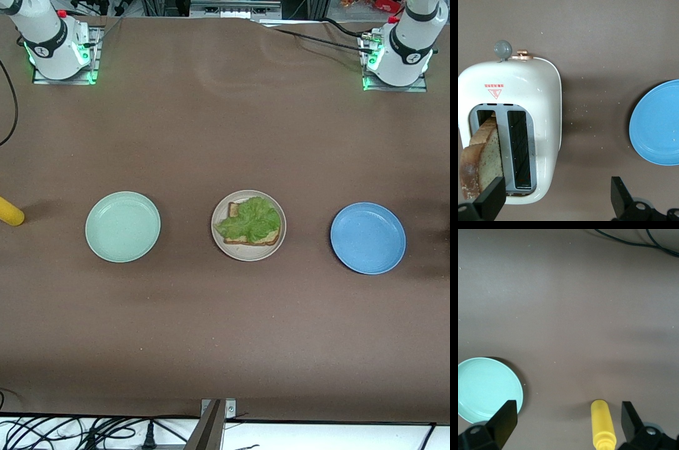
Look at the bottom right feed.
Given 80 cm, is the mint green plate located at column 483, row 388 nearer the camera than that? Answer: yes
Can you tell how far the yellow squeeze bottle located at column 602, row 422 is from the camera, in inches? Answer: Somewhere near 15.4 in.
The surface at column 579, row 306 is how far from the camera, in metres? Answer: I'd estimate 0.444 m.
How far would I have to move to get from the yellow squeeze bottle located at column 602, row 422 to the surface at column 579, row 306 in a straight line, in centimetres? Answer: They're about 27.7 cm apart.
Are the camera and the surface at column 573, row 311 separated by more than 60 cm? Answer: no
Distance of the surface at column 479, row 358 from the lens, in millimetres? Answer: It's about 467 mm away.
